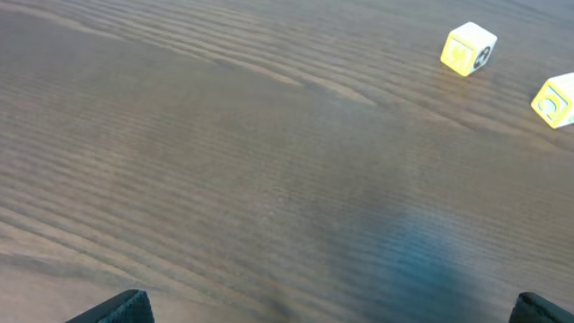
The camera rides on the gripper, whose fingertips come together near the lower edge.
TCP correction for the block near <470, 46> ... Right by 118 millimetres, up by 26 millimetres.
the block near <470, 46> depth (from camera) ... 322 millimetres.
